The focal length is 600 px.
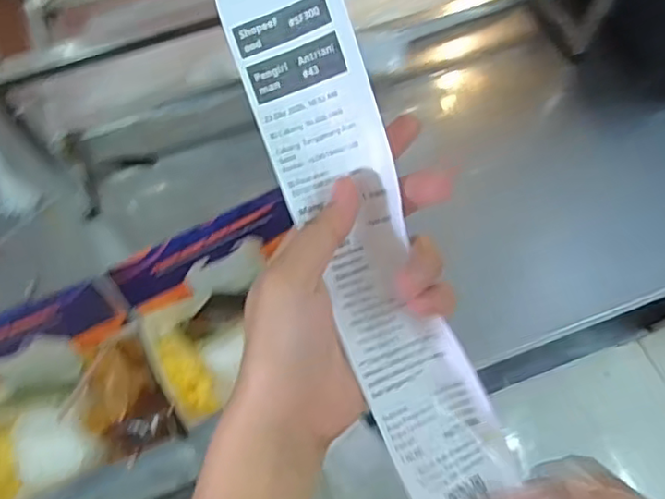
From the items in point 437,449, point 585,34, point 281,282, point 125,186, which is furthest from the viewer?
point 585,34

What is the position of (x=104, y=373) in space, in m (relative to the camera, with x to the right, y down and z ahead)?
(-0.196, 0.106, 0.501)

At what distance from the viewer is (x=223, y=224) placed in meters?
0.472

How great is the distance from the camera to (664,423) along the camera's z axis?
1.376 meters

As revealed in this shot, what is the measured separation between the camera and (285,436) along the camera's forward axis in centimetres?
26.9

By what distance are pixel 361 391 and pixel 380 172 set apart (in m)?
0.100

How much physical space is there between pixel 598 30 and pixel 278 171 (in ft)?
1.855

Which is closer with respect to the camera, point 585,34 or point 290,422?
point 290,422

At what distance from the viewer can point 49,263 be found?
2.016ft

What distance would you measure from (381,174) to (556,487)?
16.4 cm

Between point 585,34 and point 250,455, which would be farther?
point 585,34

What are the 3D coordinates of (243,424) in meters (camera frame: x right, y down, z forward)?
(-0.041, 0.077, 0.266)

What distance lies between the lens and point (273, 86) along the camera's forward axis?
0.912 feet

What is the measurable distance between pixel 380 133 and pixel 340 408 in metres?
0.126

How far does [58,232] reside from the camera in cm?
61.7

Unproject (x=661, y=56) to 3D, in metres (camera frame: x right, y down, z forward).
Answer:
(0.342, -0.204, 0.669)

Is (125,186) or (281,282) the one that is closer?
(281,282)

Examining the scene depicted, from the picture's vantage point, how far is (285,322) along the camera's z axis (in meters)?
0.254

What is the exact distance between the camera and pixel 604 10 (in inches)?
26.64

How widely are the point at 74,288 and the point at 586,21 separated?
24.24 inches

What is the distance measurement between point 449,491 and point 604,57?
0.604m

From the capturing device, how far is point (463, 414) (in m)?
0.293

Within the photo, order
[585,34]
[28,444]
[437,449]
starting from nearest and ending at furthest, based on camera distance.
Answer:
[437,449] < [28,444] < [585,34]
